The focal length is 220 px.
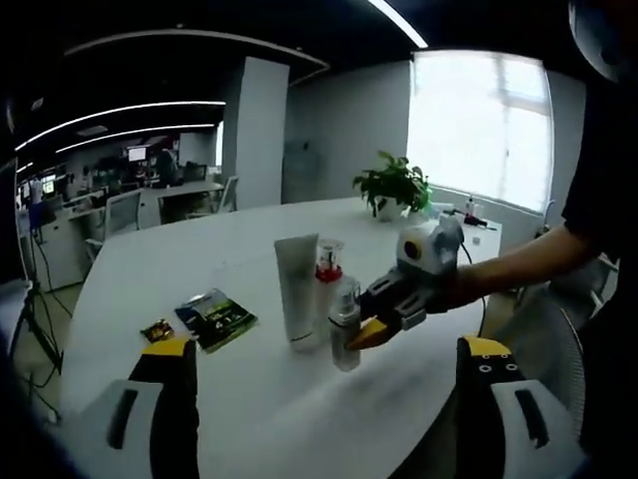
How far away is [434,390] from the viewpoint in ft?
0.732

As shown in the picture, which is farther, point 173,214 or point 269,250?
point 173,214

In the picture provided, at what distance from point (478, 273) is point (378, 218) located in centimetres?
85.5

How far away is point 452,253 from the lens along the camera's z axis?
0.760 feet

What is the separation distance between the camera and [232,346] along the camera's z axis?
0.997ft

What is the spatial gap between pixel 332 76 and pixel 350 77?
384 millimetres

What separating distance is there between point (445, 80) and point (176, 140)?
6199 millimetres

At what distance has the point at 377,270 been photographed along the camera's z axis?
1.898 ft

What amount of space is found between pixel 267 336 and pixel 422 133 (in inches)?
105.95

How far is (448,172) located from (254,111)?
259.0 cm

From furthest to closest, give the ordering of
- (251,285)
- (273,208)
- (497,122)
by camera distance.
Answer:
(497,122), (273,208), (251,285)

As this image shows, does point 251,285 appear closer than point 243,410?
No

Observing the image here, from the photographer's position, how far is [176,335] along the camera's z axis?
29.7 centimetres

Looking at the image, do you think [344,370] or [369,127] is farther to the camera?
[369,127]

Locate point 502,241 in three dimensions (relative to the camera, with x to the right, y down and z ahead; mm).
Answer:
(1938, 16, 1719)

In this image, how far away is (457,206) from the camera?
6.706 ft

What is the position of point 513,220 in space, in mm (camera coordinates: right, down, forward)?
(2010, -202, 1590)

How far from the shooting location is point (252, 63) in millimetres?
2194

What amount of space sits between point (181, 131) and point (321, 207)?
5716 mm

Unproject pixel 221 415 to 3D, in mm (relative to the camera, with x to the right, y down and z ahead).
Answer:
(-124, 217, 185)

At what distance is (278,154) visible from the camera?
301.8cm

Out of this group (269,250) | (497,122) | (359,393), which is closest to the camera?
(359,393)

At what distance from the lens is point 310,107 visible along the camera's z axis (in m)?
3.292
